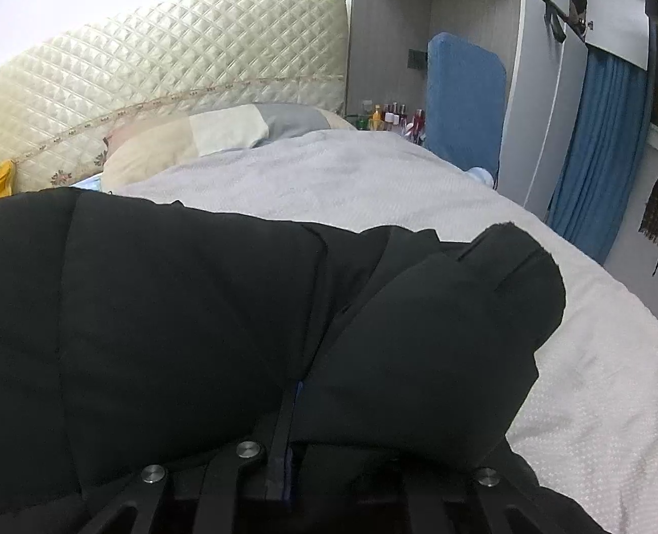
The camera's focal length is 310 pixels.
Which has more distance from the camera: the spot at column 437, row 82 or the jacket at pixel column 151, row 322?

spot at column 437, row 82

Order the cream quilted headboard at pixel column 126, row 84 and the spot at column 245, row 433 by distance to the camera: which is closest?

spot at column 245, row 433

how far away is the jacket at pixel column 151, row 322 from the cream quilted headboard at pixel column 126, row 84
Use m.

0.944

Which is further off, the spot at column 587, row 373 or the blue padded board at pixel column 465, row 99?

blue padded board at pixel column 465, row 99

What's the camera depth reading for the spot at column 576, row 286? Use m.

0.317

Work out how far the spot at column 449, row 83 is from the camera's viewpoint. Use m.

0.667

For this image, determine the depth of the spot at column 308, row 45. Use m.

0.817

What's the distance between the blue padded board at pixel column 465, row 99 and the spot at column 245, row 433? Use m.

0.915

